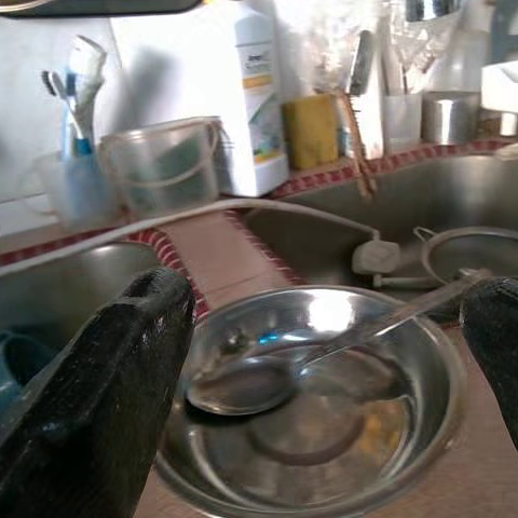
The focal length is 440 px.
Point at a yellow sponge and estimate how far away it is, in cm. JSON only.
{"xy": [310, 118], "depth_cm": 58.2}
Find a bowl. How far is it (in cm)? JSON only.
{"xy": [372, 416], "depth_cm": 21.0}
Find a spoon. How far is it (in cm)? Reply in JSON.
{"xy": [249, 385], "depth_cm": 22.8}
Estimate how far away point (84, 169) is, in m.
0.457
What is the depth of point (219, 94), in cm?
47.3
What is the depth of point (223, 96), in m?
0.472
